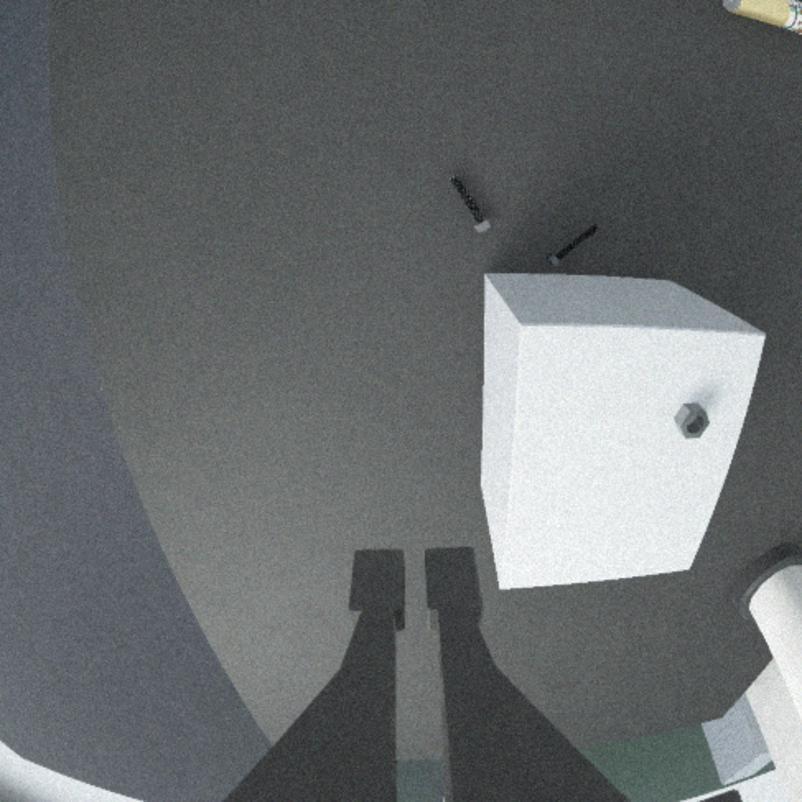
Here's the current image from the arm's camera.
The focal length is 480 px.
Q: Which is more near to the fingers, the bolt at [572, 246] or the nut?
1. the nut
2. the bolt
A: 1
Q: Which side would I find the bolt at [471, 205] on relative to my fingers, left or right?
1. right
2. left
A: 1
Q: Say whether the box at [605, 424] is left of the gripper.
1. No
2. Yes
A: 1
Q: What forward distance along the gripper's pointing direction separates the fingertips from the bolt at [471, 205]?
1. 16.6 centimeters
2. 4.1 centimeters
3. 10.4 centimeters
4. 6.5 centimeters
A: 1
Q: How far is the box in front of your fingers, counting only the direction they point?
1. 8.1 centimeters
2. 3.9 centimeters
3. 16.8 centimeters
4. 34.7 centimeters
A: 1
